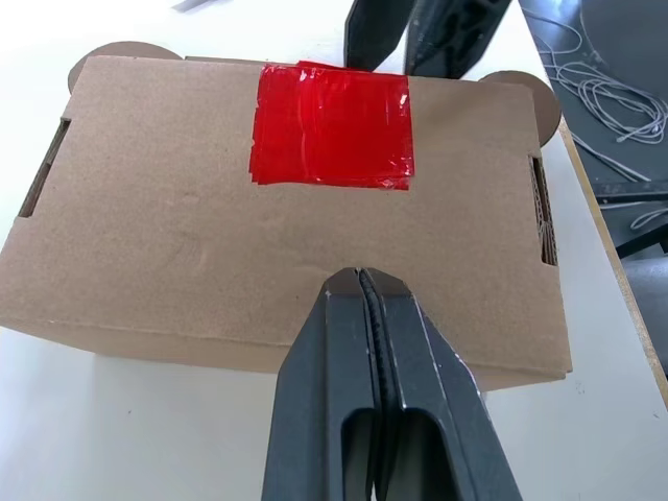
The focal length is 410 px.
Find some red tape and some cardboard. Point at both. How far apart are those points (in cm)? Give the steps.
Red tape: pixel (332, 125), depth ≈ 11.9 cm
Cardboard: pixel (147, 251), depth ≈ 10.2 cm
Gap across the image ≈ 5.8 cm
Depth gap = 11.9 − 10.2 = 1.7 cm
Straight-line distance = √(gap across the image² + depth gap²) = √(5.8² + 1.7²) = 6.0 cm
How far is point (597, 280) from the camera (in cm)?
18.5
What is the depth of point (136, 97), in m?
0.12
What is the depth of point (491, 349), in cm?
9.5
